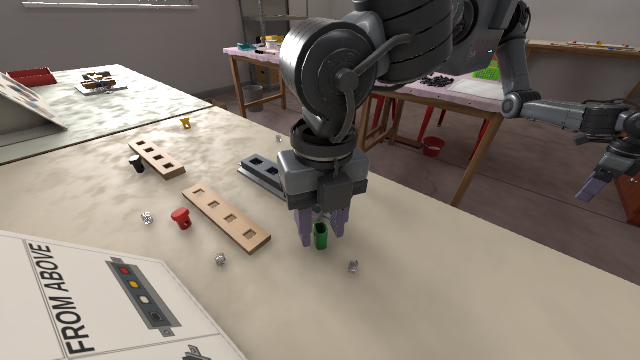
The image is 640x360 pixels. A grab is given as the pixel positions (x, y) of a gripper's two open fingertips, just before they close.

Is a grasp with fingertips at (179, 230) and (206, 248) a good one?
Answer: No

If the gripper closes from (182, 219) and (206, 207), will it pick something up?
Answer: No

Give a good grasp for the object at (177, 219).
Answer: [[172, 231], [195, 216]]

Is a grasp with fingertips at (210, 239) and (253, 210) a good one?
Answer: Yes

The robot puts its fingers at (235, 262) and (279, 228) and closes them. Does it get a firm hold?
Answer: No

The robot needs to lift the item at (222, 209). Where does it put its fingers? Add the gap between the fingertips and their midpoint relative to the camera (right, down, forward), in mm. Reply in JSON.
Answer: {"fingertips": [[204, 225], [237, 204]], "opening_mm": 62, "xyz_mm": [-165, 58, 386]}

